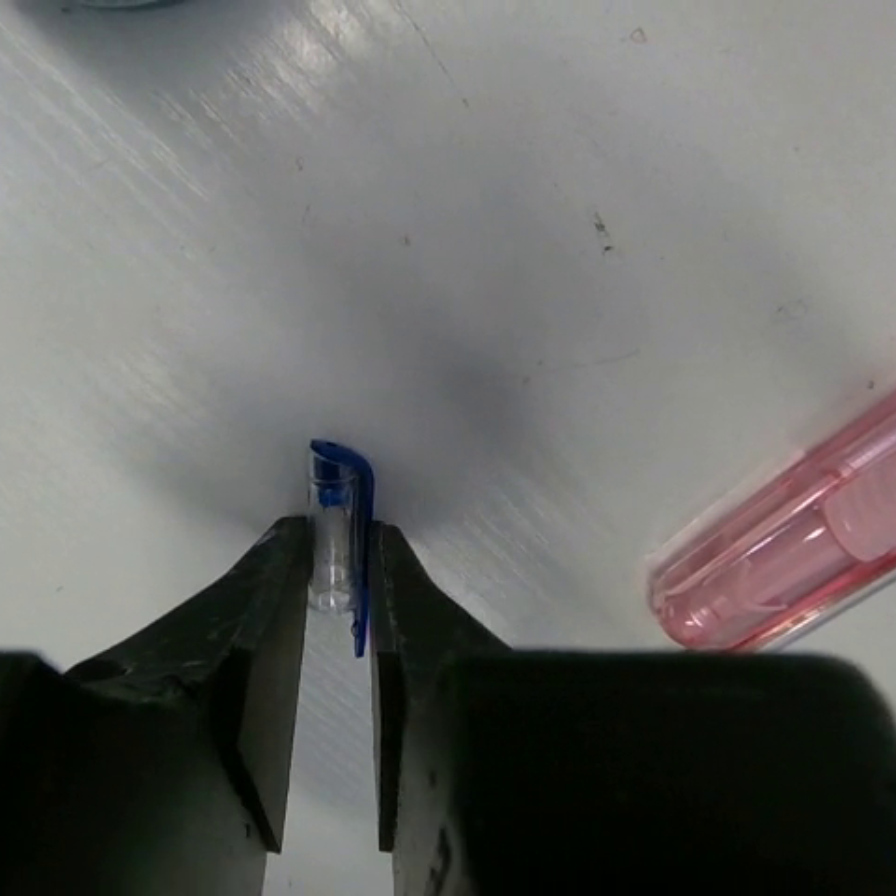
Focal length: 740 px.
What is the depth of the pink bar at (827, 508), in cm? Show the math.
Physical span ≈ 2.8 cm
Edge pixels: (795, 461), (877, 582)
Apparent span = √((877 - 795)² + (582 - 461)²) = 146 px
Depth = focal length × physical span / apparent span = 740 × 2.8 / 146 = 14.2 cm
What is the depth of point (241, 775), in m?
0.085
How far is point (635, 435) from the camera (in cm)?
13.1
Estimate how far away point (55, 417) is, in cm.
13.3
